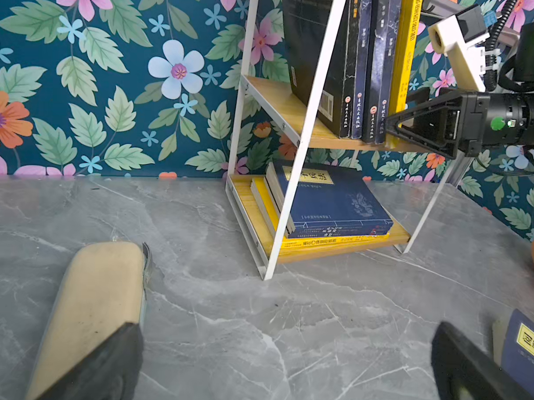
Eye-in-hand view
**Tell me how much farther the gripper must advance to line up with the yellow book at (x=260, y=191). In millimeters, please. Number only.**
363

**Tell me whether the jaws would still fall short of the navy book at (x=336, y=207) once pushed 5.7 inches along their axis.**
yes

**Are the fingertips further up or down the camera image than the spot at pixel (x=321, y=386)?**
up

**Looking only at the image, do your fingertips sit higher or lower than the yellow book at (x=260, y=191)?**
lower

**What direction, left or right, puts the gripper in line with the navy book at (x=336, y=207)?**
right

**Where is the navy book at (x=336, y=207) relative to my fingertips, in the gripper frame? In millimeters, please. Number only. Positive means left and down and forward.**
[-80, 166, 325]

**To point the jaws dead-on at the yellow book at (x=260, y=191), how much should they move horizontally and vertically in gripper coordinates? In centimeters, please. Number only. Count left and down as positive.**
[4.2, 15.9]

